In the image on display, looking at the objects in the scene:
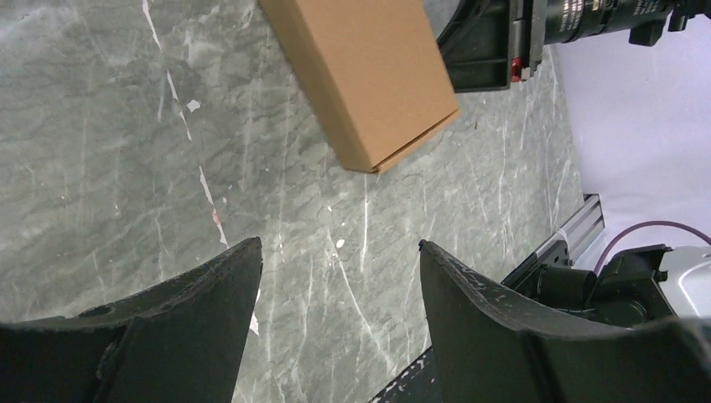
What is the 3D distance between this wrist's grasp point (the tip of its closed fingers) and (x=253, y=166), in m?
0.120

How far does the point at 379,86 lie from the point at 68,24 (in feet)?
0.574

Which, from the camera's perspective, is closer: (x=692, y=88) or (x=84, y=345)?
(x=84, y=345)

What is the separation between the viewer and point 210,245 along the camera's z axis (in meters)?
0.223

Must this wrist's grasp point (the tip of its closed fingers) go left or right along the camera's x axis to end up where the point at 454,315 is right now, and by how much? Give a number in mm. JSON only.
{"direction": "right", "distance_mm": 33}

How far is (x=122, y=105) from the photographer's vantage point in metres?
0.197

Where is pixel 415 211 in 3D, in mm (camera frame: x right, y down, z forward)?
(58, 8, 343)

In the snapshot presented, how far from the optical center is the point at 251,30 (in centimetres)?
24.6

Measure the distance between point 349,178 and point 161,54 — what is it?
0.153 metres

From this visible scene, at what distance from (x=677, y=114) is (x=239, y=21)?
0.641 m

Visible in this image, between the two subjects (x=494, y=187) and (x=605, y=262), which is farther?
(x=605, y=262)

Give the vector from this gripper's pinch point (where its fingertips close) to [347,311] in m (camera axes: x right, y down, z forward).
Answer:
(0.001, 0.068, 0.138)

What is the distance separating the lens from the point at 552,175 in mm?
543

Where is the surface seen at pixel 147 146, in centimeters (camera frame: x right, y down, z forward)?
(-11.7, -3.2, 20.3)

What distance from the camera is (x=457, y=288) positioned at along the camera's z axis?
9.4cm

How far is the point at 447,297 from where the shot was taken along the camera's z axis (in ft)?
0.341

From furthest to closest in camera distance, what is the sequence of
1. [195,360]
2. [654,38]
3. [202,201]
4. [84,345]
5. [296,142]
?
[654,38] > [296,142] > [202,201] > [195,360] > [84,345]

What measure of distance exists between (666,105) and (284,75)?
602mm

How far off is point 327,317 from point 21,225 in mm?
189

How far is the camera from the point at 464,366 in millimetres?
89

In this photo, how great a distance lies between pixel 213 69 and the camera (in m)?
0.229

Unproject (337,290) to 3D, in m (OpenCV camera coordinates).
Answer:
(-0.013, 0.068, 0.282)

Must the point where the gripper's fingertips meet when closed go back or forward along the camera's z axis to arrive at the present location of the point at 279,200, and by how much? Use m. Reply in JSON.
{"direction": "forward", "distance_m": 0.105}

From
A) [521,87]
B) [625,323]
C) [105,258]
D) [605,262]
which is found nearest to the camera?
[105,258]

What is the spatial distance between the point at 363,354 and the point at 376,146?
169mm

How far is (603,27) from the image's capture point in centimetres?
28.7

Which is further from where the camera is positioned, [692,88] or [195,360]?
[692,88]
